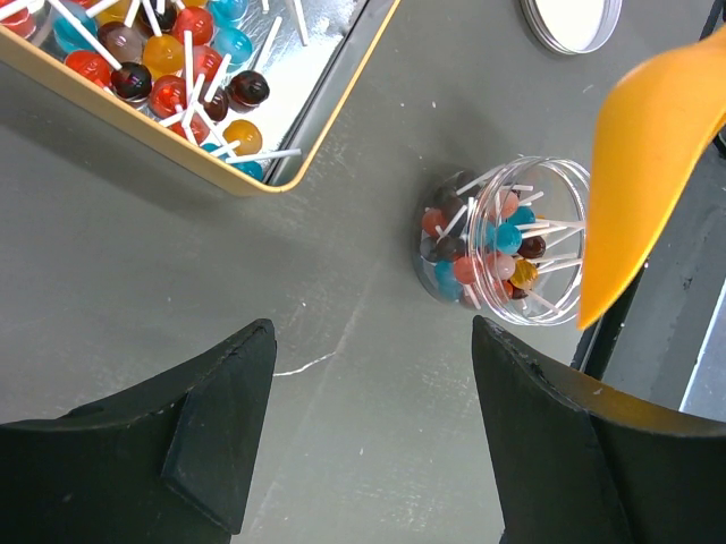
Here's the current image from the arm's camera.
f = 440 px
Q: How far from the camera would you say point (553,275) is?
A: About 0.305 metres.
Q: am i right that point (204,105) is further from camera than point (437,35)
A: Nope.
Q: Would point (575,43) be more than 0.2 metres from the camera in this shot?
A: Yep.
